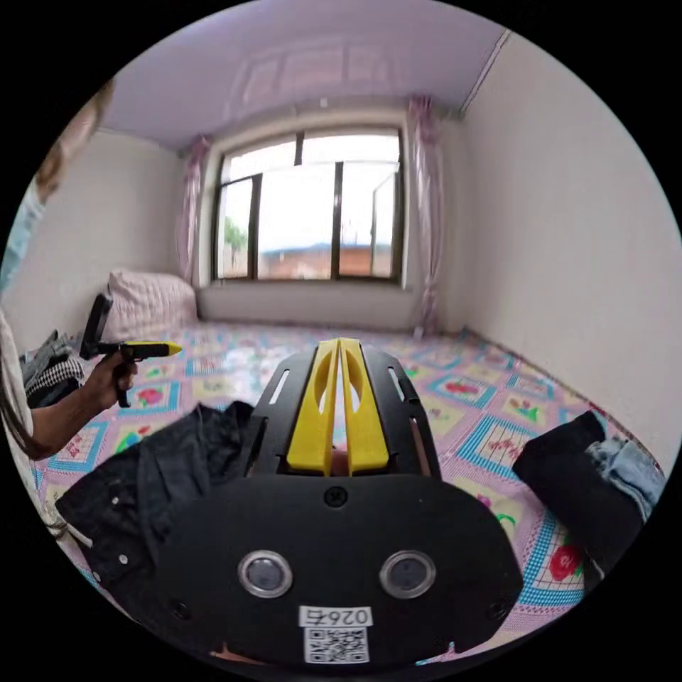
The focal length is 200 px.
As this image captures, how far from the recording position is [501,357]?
132.2cm

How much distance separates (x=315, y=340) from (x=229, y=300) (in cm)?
129.2

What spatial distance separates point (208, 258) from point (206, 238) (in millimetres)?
280

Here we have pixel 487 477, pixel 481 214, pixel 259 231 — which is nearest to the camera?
pixel 487 477

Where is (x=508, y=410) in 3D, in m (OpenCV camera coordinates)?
(0.773, 0.296, 0.700)

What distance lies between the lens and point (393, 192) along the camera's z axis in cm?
174.0

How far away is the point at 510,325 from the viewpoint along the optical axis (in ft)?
4.444

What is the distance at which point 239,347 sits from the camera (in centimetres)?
129.5

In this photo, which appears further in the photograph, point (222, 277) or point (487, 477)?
point (222, 277)

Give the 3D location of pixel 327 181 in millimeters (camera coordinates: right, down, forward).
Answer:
(-135, -1805, 1780)

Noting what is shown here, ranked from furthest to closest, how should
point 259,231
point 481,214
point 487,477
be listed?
point 259,231 → point 481,214 → point 487,477

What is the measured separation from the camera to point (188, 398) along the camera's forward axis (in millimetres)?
673

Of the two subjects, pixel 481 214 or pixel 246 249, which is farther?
pixel 246 249

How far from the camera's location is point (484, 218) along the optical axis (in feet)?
4.643

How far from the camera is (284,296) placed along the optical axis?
1990mm

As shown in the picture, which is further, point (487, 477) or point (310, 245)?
point (310, 245)

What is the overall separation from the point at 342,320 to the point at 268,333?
74.6cm

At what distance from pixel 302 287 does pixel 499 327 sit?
192.9 cm

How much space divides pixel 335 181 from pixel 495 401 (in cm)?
241.1

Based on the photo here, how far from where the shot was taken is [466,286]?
5.956 ft

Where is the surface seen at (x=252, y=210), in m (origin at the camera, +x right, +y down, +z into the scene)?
(-1.054, -1.623, 1.967)

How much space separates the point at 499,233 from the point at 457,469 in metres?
1.931

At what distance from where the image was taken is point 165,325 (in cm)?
166.4
